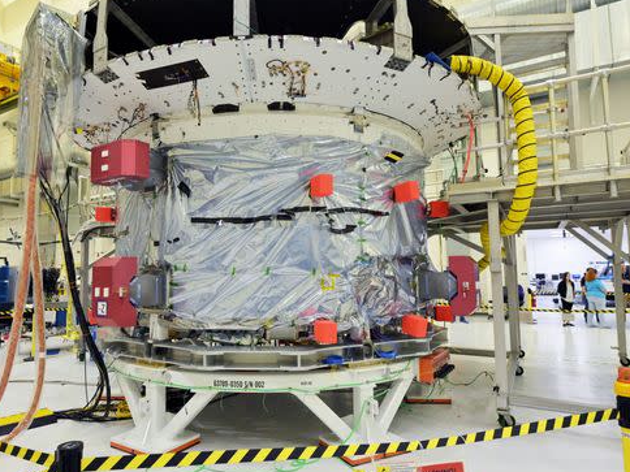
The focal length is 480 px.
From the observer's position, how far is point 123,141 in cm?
428

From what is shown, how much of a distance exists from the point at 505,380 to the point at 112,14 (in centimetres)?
542

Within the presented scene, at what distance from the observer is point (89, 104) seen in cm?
481

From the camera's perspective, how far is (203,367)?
154 inches

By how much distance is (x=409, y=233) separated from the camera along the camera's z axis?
17.3 ft

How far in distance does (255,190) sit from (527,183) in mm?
2566

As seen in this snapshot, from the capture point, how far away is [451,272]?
17.8ft

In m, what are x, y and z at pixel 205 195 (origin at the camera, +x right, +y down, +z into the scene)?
(-1.06, -0.38, 4.51)

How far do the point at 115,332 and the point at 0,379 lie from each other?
2312mm

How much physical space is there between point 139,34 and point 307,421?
4.37 meters

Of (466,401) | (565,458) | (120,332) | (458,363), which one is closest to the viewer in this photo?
(565,458)

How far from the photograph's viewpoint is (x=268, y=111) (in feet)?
15.2

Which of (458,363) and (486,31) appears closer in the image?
(486,31)

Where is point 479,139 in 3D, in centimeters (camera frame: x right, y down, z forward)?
(209, -124, 639)

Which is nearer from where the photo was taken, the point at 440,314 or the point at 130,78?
the point at 130,78

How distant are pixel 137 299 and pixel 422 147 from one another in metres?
3.92

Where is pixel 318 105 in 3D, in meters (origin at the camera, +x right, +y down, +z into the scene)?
(0.02, -1.26, 4.68)

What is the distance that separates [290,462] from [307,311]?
125cm

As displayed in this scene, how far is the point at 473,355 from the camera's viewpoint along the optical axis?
8.82 m

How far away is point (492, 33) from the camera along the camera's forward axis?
20.6 ft

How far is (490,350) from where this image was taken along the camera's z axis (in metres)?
8.88

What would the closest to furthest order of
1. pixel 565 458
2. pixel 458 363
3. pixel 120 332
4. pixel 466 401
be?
1. pixel 565 458
2. pixel 120 332
3. pixel 466 401
4. pixel 458 363

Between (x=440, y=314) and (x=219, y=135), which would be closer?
(x=219, y=135)
